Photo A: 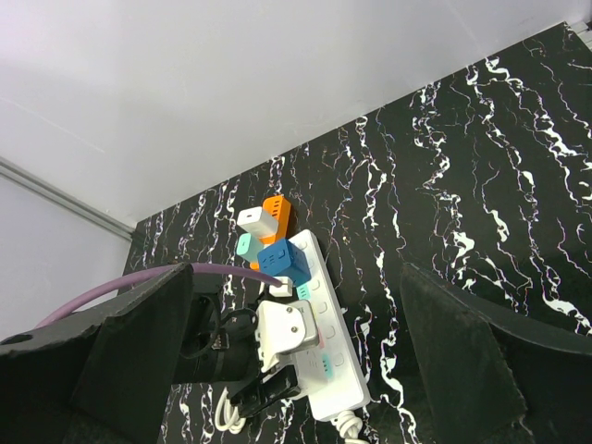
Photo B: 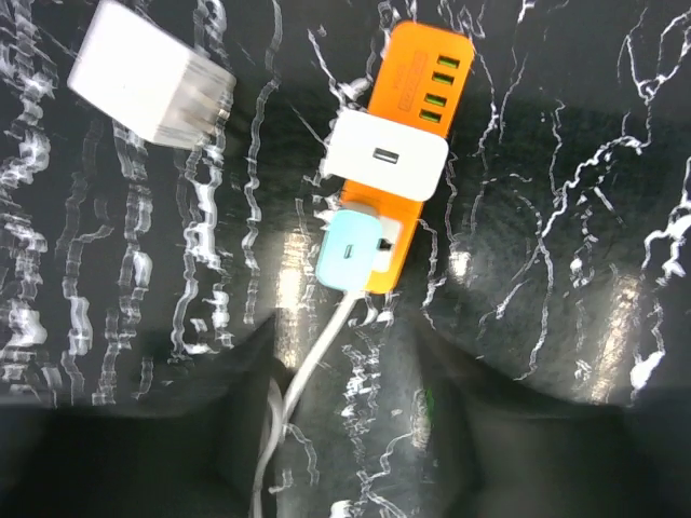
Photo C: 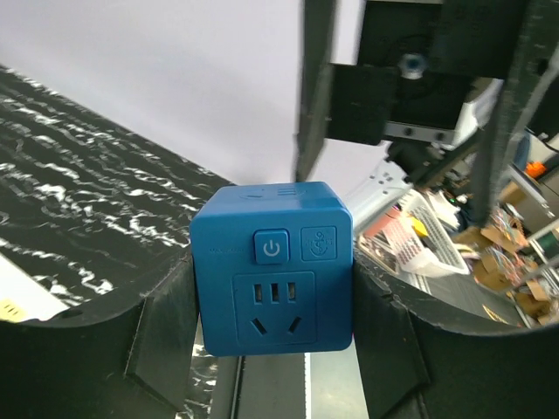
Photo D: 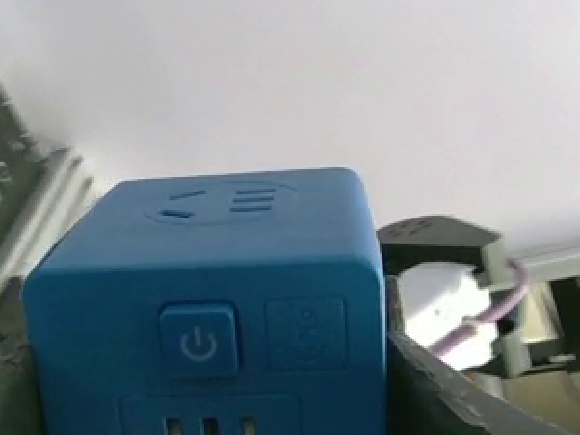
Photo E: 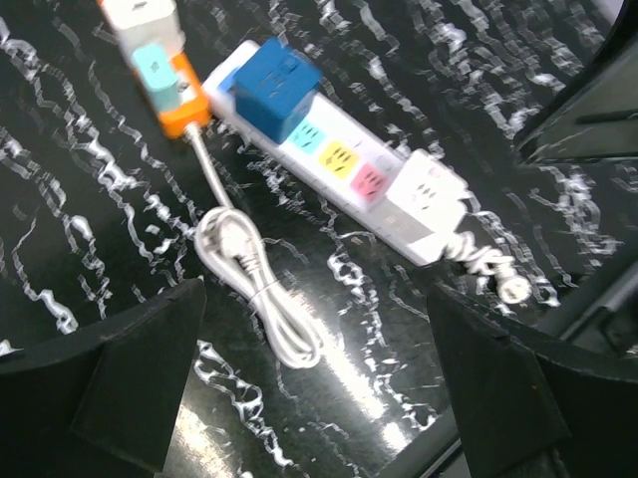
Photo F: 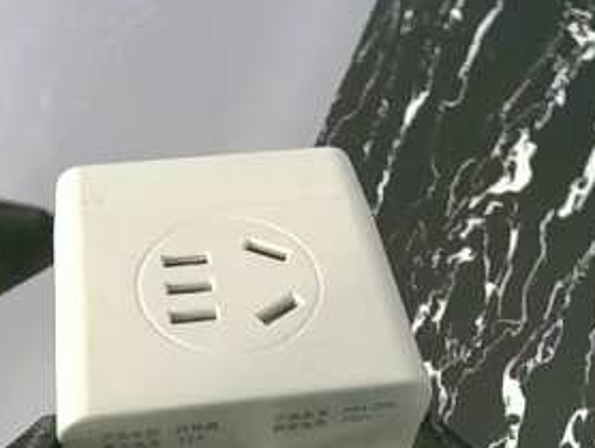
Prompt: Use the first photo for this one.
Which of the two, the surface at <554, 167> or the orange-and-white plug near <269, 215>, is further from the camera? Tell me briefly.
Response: The orange-and-white plug near <269, 215> is further away.

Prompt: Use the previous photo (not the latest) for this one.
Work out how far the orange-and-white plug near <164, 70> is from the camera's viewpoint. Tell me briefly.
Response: Roughly 34 centimetres.

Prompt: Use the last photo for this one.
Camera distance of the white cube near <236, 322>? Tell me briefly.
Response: About 13 centimetres.

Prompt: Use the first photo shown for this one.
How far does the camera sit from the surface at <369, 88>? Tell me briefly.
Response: Approximately 71 centimetres.

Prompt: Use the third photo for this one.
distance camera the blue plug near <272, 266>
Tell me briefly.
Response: I'd estimate 13 centimetres.

